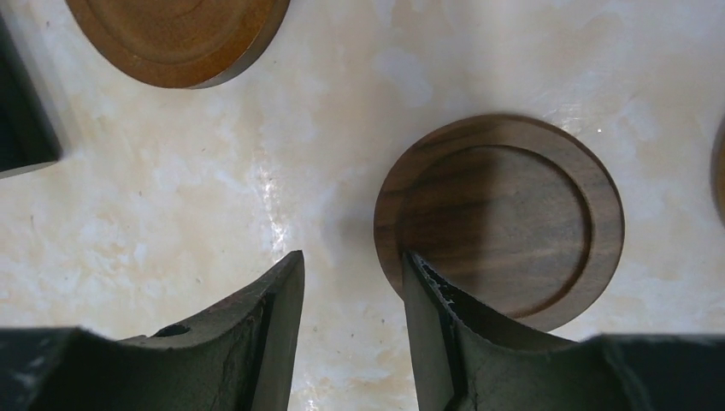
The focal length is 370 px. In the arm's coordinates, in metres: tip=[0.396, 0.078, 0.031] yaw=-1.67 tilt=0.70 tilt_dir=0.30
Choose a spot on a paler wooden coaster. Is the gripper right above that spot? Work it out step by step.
Paler wooden coaster: at (499, 203)
Spot straight below the gripper: (364, 247)
Offset right in the image ≈ 0.054 m
Offset up in the image ≈ 0.025 m
Image right, in the arm's axes = (cos(yaw), sin(yaw)) = (cos(-1.67), sin(-1.67)) = (-0.099, -0.995)
Image up, in the arm's axes = (-sin(yaw), cos(yaw)) = (0.995, -0.099)
Move = offset right * image right + offset up * image up = 0.054 * (-0.099, -0.995) + 0.025 * (0.995, -0.099) = (0.020, -0.056) m
New position = tip + move = (0.396, 0.078) + (0.020, -0.056) = (0.416, 0.022) m
Distance to move = sqrt(0.020^2 + (-0.056)^2) = 0.059 m
Lined up (within 0.02 m)? 0.059 >= 0.02, so no
